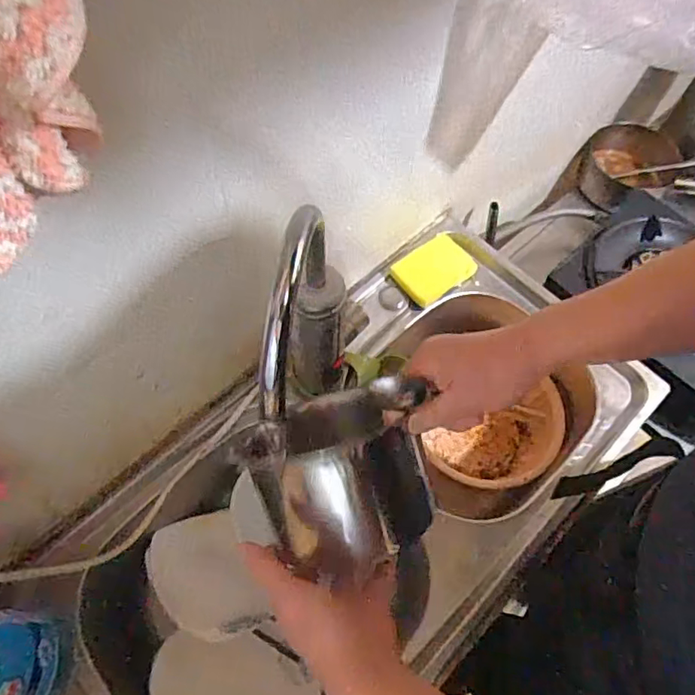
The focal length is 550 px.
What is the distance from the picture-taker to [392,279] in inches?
30.10

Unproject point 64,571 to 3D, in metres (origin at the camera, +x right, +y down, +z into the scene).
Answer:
(-0.291, 0.230, 0.567)

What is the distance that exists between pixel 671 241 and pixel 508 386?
2.255 feet

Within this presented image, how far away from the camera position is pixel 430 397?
1.466ft

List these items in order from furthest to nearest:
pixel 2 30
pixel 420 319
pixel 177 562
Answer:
1. pixel 420 319
2. pixel 177 562
3. pixel 2 30

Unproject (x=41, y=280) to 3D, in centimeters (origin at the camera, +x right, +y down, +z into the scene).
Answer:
(-22.5, -4.9, 40.6)

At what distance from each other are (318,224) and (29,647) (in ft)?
1.429

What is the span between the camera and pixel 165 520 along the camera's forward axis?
71.8cm

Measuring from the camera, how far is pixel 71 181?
25.8 centimetres

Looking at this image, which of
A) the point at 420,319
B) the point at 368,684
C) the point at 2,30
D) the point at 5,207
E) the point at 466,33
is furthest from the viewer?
the point at 420,319

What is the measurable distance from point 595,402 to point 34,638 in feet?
2.155

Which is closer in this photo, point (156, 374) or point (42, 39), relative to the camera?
point (42, 39)

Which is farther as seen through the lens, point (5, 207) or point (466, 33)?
point (466, 33)

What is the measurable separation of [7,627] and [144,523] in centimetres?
17.4

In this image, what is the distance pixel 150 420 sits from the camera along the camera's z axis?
2.004ft

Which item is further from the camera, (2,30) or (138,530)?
(138,530)

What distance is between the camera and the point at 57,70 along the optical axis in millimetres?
197

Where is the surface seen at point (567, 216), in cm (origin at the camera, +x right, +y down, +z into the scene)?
(42.0, -24.9, 105.6)

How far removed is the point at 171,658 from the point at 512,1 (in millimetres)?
755

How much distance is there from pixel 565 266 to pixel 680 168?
39.1cm

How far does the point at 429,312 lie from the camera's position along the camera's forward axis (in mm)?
766

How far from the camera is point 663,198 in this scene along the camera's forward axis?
108.1 centimetres

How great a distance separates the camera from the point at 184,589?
0.663 meters
